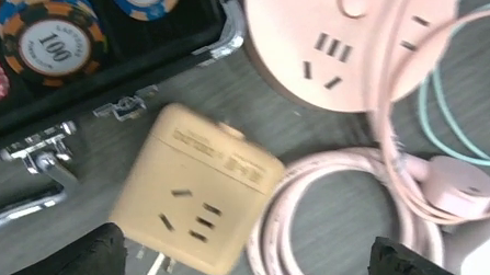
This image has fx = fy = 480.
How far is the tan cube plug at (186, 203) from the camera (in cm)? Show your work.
Physical span: about 5.4 cm
Edges: (130, 175), (247, 234)
Span in pixels = sqrt((247 - 130)^2 + (234 - 175)^2) = 131 px
Depth = focal length * physical span / span in pixels = 480 * 5.4 / 131 = 19.8 cm
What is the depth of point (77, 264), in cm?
10.8
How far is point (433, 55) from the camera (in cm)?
22.4
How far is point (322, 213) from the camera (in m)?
0.262
